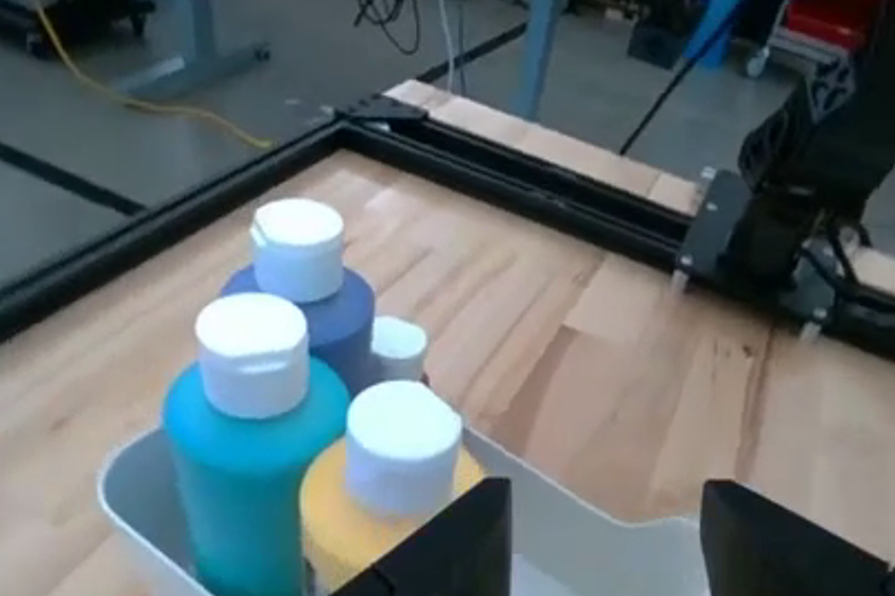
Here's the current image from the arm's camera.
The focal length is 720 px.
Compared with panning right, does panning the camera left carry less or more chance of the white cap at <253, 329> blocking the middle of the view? more
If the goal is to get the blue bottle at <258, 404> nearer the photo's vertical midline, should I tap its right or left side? left
